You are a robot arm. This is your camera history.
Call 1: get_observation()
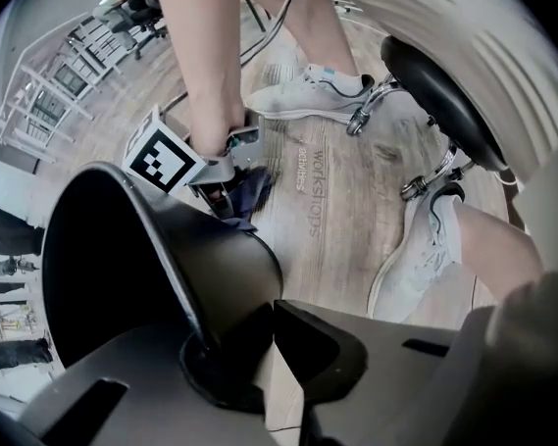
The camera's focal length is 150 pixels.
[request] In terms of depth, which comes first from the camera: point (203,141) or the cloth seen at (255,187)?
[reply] point (203,141)
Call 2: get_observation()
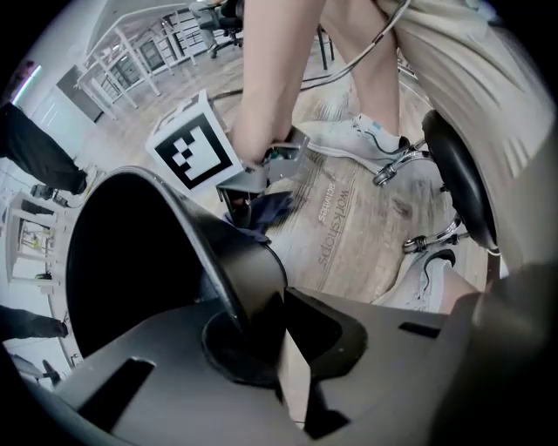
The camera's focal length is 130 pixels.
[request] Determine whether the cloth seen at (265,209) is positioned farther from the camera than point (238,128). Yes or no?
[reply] yes
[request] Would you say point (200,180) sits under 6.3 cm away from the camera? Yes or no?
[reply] no
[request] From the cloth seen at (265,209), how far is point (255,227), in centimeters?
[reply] 4.1 cm
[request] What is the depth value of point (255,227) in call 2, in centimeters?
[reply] 24.7 cm
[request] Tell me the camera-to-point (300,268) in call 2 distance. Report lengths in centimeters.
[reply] 28.0 cm
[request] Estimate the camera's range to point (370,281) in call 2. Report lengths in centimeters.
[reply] 26.3 cm
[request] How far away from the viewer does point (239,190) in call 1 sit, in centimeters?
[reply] 24.7 cm
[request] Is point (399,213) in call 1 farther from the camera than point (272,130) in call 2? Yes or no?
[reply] yes
